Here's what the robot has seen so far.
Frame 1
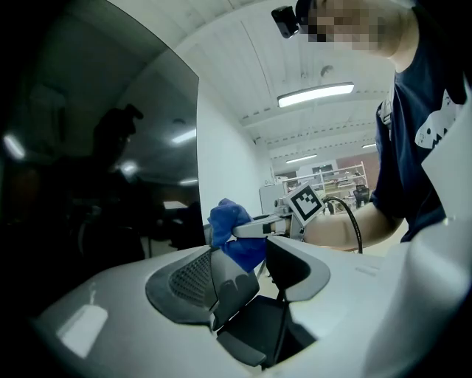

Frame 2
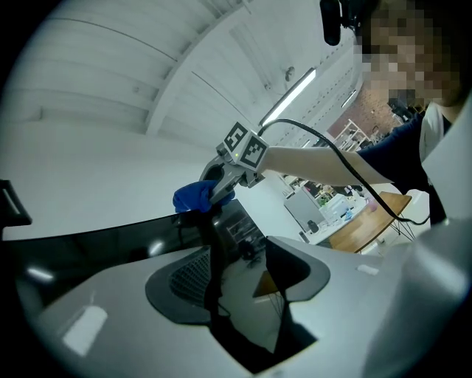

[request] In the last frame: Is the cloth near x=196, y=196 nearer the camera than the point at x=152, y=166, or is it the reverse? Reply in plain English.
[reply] I'd say the cloth near x=196, y=196.
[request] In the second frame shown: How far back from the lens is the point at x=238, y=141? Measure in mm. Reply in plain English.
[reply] I'd say 192mm.
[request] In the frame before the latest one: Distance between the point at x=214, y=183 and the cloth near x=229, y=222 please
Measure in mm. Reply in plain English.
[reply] The distance is about 788mm.
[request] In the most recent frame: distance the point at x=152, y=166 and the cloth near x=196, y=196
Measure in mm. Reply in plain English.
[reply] It comes to 770mm.
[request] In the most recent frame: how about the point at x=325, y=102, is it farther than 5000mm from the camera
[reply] no
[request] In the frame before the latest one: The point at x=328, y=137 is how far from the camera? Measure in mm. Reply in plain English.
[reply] Roughly 2709mm.
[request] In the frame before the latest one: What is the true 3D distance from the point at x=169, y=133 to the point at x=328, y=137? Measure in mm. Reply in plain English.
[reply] The distance is about 4093mm.
